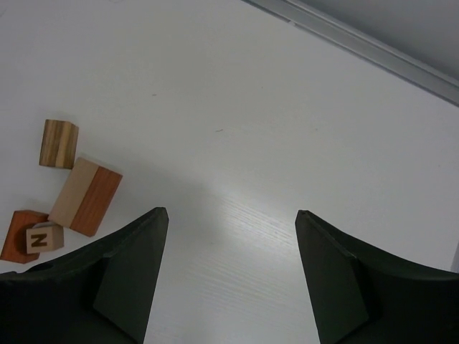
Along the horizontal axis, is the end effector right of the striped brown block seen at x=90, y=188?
yes
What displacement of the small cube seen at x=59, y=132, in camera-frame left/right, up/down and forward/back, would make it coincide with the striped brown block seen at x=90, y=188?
3.2 cm right / 7.1 cm down / 1.3 cm forward
